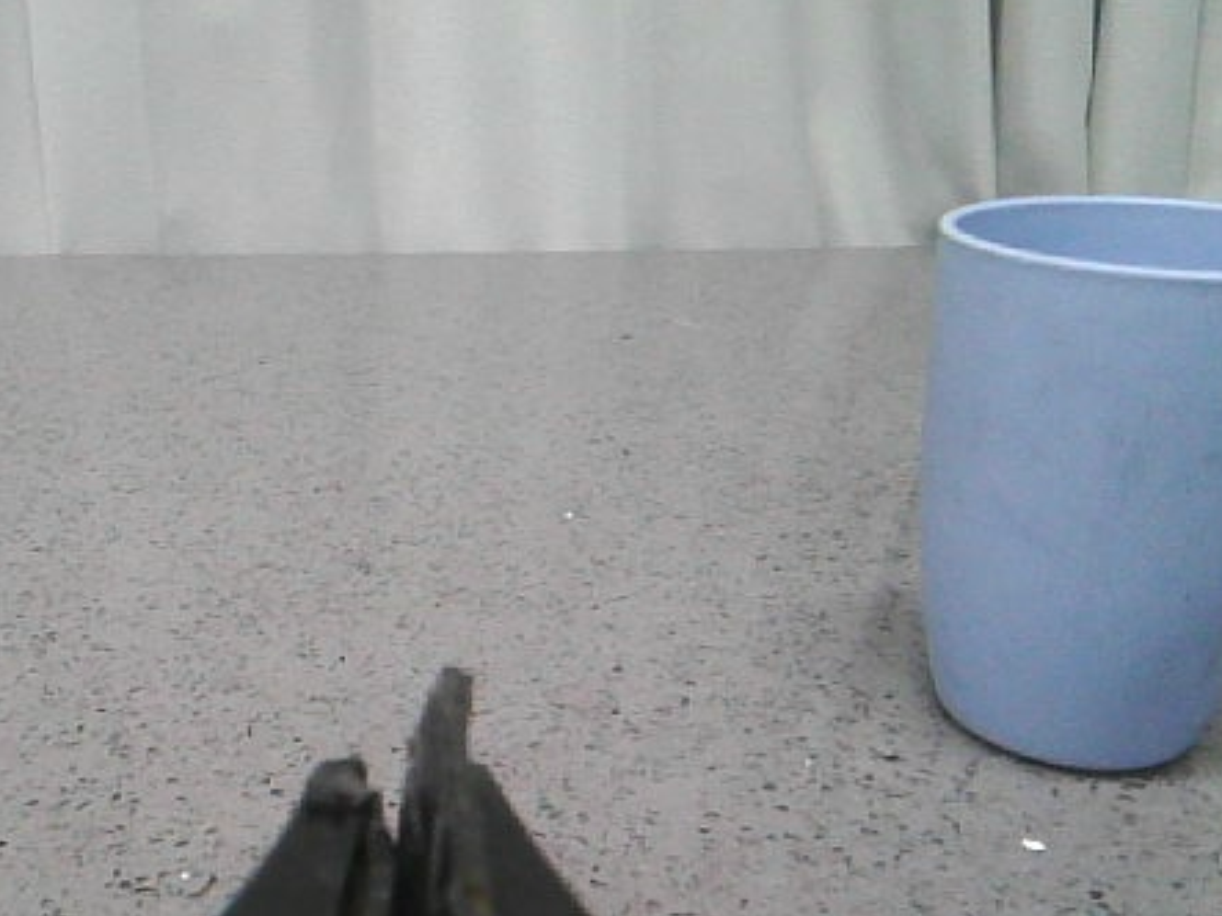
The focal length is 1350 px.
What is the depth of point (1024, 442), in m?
0.253
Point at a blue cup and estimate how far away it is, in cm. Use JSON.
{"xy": [1110, 426], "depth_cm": 24.2}
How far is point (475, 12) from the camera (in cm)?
72.0
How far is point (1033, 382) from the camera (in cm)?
24.7
